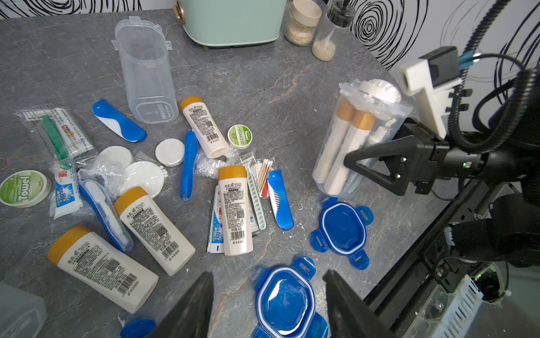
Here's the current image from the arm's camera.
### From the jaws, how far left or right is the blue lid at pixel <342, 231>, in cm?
Right: 12.8cm.

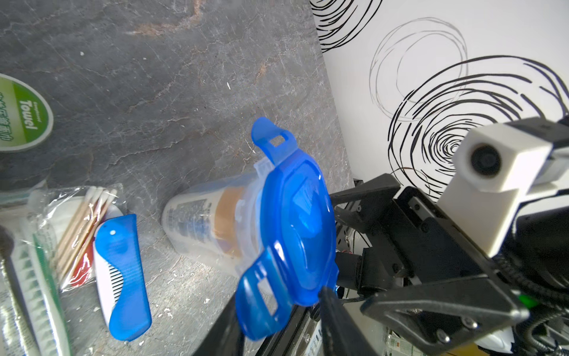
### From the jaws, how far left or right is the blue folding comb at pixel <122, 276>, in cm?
Left: 13.1cm.

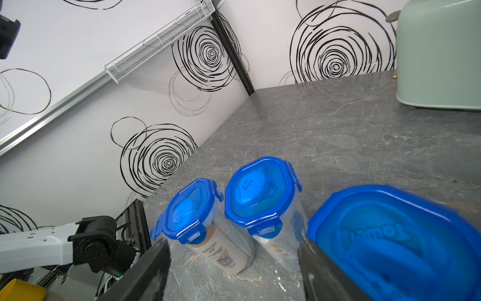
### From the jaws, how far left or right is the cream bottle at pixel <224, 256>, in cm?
Left: 1.8cm.

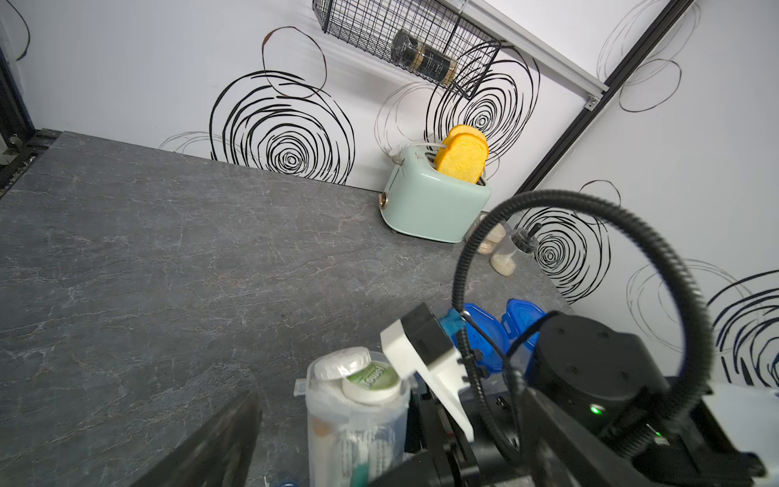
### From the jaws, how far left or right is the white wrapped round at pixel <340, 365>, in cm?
Left: 3.3cm.

